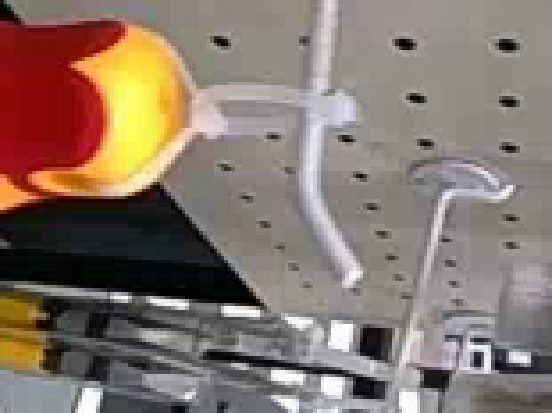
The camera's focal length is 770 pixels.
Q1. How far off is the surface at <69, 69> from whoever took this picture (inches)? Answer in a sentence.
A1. Along the camera's viewing axis, the surface at <69, 69> is 4.5 inches out.

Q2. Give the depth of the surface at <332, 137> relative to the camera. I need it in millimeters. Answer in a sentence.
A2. Measured from the camera, the surface at <332, 137> is 282 millimeters away.

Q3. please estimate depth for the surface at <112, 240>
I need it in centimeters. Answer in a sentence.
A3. The estimated depth of the surface at <112, 240> from the camera is 53.6 centimeters.

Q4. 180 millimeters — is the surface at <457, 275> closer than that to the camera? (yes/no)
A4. No.

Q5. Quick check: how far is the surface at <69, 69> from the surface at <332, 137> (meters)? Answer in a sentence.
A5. Between the surface at <69, 69> and the surface at <332, 137>, the distance is 0.175 meters.

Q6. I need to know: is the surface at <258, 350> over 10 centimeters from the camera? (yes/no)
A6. Yes.

